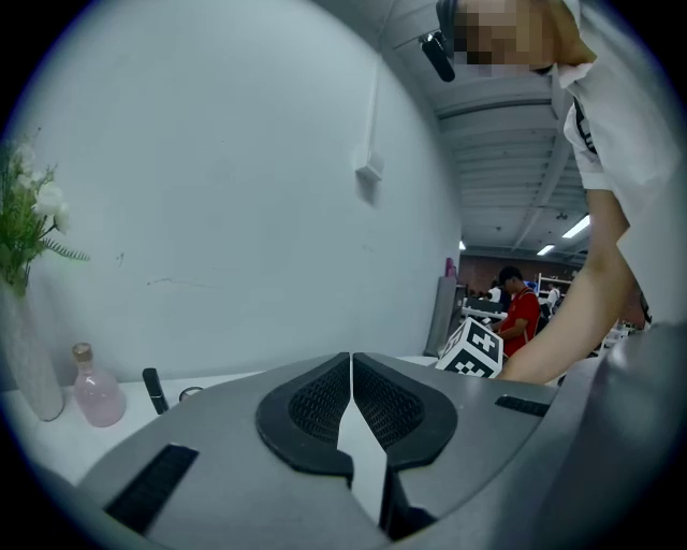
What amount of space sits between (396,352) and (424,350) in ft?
1.948

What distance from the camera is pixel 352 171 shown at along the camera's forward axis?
1.436ft

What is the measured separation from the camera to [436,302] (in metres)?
1.194

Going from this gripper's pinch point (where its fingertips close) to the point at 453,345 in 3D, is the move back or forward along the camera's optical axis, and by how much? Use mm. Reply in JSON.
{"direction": "forward", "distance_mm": 70}

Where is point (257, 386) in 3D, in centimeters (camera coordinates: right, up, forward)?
(-4.3, -5.3, 6.3)

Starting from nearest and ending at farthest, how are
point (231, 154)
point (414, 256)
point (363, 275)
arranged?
point (231, 154) → point (363, 275) → point (414, 256)

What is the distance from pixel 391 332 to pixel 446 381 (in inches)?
27.98

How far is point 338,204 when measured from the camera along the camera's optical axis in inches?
16.57

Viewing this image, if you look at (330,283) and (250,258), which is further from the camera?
(330,283)

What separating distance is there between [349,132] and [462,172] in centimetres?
235.4

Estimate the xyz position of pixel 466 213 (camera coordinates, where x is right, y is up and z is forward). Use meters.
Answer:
(2.396, 1.250, 2.718)

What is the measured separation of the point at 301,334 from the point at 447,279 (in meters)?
1.178

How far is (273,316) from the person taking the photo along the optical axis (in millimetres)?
332

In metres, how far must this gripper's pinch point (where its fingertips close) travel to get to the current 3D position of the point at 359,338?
0.478

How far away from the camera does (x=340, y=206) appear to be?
0.427 meters

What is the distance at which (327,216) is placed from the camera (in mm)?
402

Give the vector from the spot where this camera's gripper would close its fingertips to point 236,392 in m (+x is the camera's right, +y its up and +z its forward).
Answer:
(-0.058, 0.000, -0.055)

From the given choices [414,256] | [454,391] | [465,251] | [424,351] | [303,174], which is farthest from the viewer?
[465,251]

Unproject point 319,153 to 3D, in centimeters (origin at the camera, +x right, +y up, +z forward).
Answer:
(-7.1, 31.2, 35.4)

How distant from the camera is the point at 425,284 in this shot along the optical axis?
97.3cm

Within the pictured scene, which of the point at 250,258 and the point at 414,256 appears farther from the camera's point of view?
the point at 414,256

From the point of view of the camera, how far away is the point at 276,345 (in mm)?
341

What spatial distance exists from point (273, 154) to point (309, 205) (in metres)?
0.141

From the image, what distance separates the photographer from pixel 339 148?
1.290ft

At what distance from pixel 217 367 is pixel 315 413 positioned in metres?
0.325

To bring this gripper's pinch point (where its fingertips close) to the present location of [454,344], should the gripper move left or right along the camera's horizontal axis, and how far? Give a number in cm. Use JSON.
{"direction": "right", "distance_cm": 13.1}

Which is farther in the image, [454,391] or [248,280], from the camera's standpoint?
[248,280]
